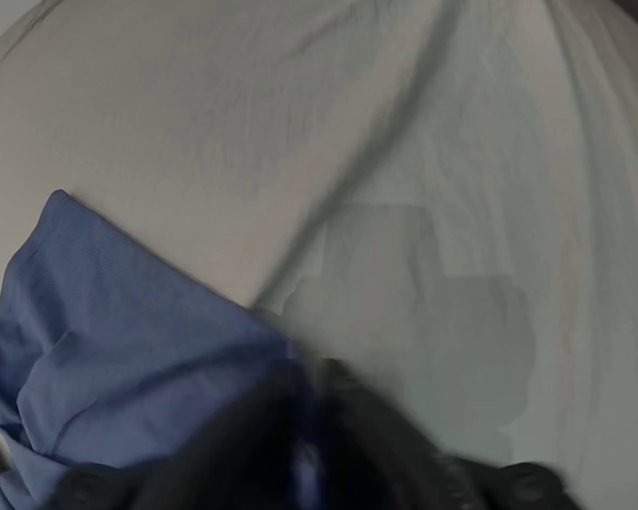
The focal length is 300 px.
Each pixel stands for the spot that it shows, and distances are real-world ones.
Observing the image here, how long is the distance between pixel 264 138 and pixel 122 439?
16.7 cm

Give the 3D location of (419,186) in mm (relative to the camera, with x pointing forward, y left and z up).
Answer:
(132, -46, 31)

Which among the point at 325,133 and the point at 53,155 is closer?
the point at 325,133

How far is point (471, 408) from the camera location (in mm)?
102

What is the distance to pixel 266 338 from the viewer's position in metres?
0.116

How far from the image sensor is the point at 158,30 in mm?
207

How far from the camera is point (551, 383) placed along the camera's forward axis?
3.93 inches

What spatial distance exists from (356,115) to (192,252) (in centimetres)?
10.8

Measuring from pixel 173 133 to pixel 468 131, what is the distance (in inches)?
6.62

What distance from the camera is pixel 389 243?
0.126 meters

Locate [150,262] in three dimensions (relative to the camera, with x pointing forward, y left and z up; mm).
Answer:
(130, 80, -5)

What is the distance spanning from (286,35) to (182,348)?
0.208 m

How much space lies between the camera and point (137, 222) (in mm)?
141

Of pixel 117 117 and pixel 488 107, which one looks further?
pixel 117 117

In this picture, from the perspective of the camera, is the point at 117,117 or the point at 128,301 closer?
the point at 128,301

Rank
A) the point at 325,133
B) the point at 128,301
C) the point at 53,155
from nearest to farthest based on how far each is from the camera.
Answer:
1. the point at 128,301
2. the point at 325,133
3. the point at 53,155

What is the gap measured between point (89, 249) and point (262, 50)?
0.169 metres

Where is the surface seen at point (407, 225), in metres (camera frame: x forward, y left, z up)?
(0.127, -0.038, 0.012)

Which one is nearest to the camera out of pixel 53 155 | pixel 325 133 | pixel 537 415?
pixel 537 415

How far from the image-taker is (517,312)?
11.1 centimetres

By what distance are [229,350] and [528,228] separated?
14.3 cm

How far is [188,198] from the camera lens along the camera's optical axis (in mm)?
142

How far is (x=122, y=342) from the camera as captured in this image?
11.9 cm
